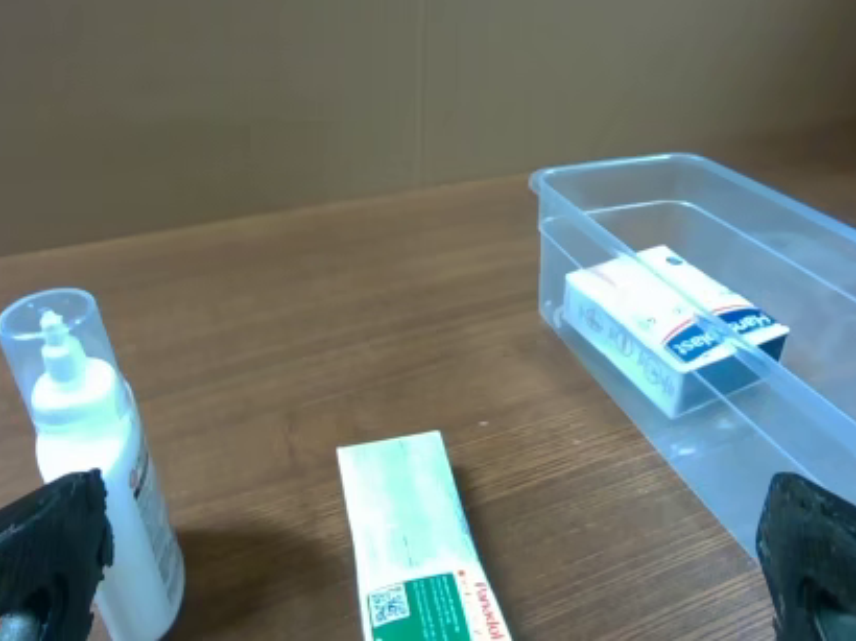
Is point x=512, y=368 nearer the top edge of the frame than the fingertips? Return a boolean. true
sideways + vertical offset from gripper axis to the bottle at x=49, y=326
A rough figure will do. 12 cm to the left; 4 cm down
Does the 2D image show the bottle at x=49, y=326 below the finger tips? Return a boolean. false
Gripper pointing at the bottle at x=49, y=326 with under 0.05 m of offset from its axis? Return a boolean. false
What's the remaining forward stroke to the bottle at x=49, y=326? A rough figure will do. 11 cm
